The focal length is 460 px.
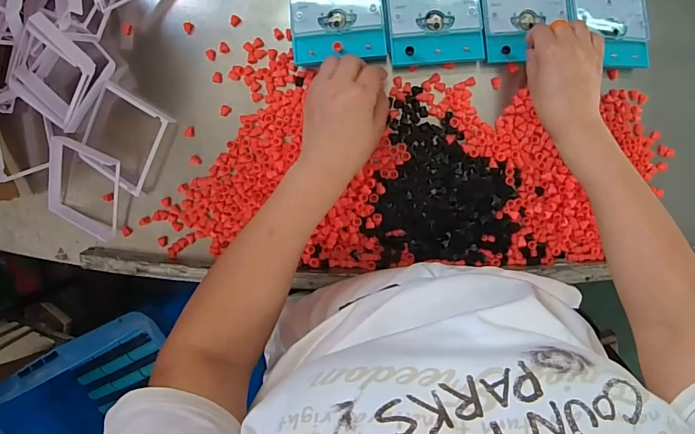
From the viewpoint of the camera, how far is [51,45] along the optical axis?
0.44m

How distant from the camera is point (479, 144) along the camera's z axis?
1.574 ft

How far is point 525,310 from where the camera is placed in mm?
311

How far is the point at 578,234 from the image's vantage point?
19.05 inches

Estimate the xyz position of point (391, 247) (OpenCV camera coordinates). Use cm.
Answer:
(4.8, 3.4, 50.8)

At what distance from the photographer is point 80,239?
0.56 m

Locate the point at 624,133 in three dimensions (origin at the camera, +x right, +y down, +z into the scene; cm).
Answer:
(32.2, -8.8, 46.1)

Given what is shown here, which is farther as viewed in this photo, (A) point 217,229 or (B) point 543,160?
(A) point 217,229

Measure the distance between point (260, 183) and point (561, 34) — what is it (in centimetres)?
34.9

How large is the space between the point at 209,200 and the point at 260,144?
9.1 cm

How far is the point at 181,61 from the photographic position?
50.4 cm

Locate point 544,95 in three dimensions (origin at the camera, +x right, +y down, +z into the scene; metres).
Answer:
(0.177, -0.106, 0.379)

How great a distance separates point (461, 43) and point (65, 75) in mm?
549

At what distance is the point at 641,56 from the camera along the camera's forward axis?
1.396ft

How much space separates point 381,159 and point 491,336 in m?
0.26

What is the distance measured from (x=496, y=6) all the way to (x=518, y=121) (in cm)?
12.8

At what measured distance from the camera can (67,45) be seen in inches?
17.48

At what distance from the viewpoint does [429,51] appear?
17.66 inches

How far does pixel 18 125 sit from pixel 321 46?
502 millimetres
